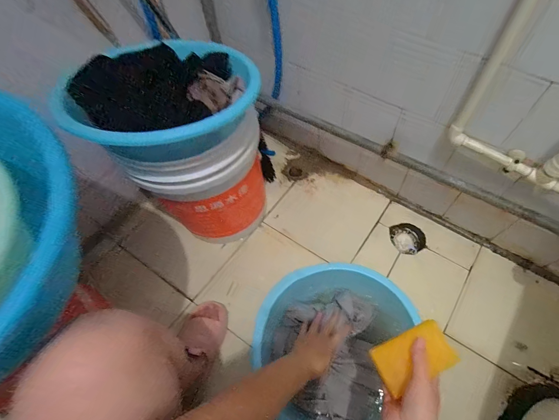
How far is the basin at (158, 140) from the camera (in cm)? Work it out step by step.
Endpoints: (50, 110), (261, 79)
True size ≈ 39.5 cm
Apparent size = √((261 - 50)² + (110 - 79)²) = 213 px
Focal length ≈ 270 px
Distance = focal length · true size / apparent size = 270 · 39.5 / 213 = 50.1 cm
